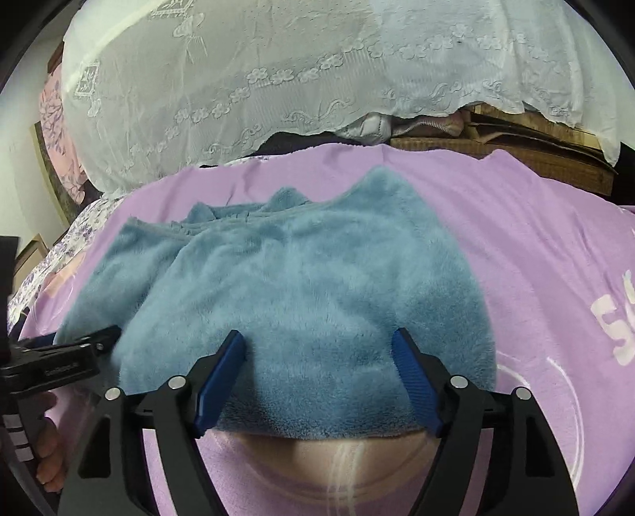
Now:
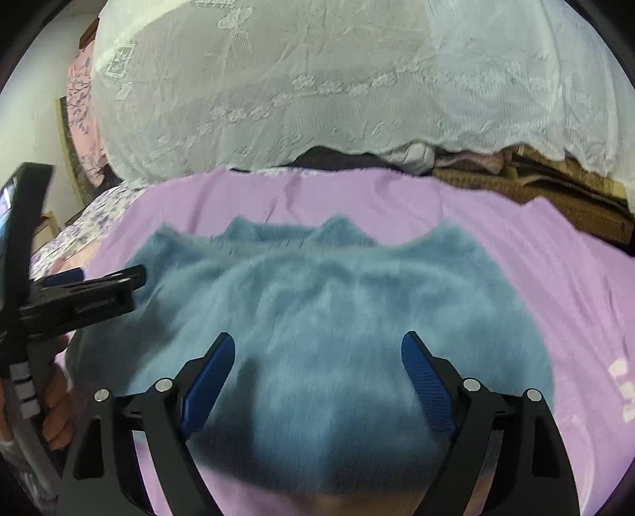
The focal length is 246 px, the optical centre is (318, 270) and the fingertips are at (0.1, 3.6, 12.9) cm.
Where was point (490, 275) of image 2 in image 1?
[412, 210]
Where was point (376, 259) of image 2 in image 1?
[309, 213]
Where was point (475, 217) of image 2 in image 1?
[419, 170]
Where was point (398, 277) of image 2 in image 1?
[328, 226]
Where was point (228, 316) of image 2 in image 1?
[179, 281]
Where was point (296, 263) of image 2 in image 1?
[238, 230]
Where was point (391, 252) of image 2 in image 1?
[324, 205]
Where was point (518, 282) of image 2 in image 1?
[466, 223]
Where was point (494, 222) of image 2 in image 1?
[441, 172]
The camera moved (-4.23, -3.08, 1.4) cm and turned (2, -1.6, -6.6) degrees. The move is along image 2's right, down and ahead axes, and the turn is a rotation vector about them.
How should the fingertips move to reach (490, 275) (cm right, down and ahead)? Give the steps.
Same point in image 1: (412, 210)
Lens distortion: too large to triangulate
Depth ≈ 14.2 cm
Right of the camera ≈ 12.0 cm
Down from the camera ≈ 0.4 cm
From the fingertips = (right, down, depth) − fingertips = (12.0, 0.4, 14.2) − (0.1, 3.6, 12.9) = (11.9, -3.2, 1.3) cm
Between the fingers? no
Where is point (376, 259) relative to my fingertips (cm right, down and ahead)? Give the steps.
Same point in image 1: (309, 213)
Lens distortion: small
Corrected for the turn = (309, 213) rotated by (-2, 1.6, 6.6) degrees = (322, 222)
Disparity in x = 322 − 376 = -54 px
Pixels from centre = 322 − 318 = 4 px
Depth = (focal length × move right − pixels from centre × move ahead) ÷ disparity = (246 × (-4.23) − 4 × 1.4) ÷ (-54) = (-1040.58 − 5.6) ÷ (-54) = -1046.18 ÷ (-54) = 19.4 cm
Right of the camera = (x − centre x) × depth ÷ focal length = (376 − 318) × 19.4 ÷ 246 = 4.6 cm
Down from the camera = (y − centre y) × depth ÷ focal length = (259 − 270) × 19.4 ÷ 246 = -0.9 cm
From the fingertips = (right, down, depth) − fingertips = (4.6, -0.9, 19.4) − (0.1, 3.6, 12.9) = (4.5, -4.5, 6.5) cm
Between the fingers? no
